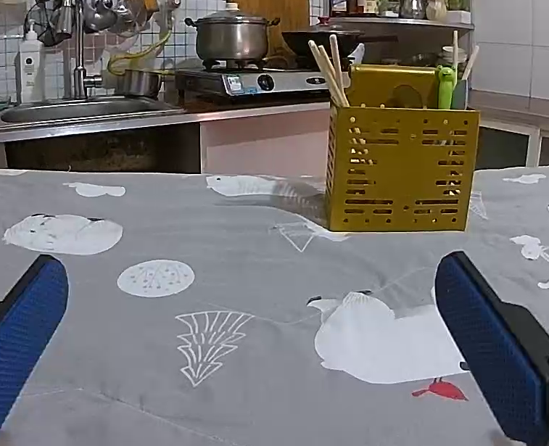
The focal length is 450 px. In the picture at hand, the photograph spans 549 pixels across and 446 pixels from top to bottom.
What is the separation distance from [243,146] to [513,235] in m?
0.970

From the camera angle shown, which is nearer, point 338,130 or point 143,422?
point 143,422

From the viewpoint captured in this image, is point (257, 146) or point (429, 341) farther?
point (257, 146)

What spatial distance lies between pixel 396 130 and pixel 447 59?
1768 millimetres

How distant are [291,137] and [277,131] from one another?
0.213 ft

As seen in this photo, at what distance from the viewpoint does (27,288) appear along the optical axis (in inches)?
3.53

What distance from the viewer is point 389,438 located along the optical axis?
208 millimetres

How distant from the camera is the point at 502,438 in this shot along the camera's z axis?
0.197 meters

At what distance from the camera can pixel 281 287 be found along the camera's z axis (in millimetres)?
352

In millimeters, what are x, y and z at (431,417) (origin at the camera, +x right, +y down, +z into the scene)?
(85, 110, 220)

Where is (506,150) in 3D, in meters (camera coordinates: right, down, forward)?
(0.804, -0.216, 1.388)

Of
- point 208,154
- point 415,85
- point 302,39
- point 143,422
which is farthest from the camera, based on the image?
point 302,39

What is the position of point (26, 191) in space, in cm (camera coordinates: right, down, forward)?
(-30.2, -2.8, 49.0)

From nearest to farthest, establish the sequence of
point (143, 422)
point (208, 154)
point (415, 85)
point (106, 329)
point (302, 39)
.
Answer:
point (143, 422)
point (106, 329)
point (415, 85)
point (208, 154)
point (302, 39)

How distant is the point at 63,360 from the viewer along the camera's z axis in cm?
24.6

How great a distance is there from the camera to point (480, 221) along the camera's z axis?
47.4cm

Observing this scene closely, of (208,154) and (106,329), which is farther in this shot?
(208,154)

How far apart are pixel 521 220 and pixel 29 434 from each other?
503 millimetres

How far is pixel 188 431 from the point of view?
210 millimetres

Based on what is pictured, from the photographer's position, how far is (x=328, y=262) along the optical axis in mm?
391

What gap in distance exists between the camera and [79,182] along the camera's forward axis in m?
0.536

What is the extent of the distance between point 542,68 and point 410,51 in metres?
0.729

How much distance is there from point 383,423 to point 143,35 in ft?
5.228
